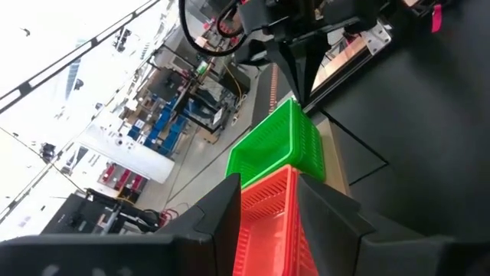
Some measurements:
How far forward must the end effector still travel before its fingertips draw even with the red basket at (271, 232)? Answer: It's 168 mm.
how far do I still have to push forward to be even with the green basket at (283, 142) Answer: Looks like 272 mm.
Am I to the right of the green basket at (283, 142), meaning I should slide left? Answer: Nope.
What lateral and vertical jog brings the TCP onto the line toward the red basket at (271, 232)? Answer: About 21 mm right and 170 mm down.
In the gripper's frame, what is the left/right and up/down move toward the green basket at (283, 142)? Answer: Shift 47 mm right and 82 mm down.
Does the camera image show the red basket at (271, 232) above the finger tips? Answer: Nope.
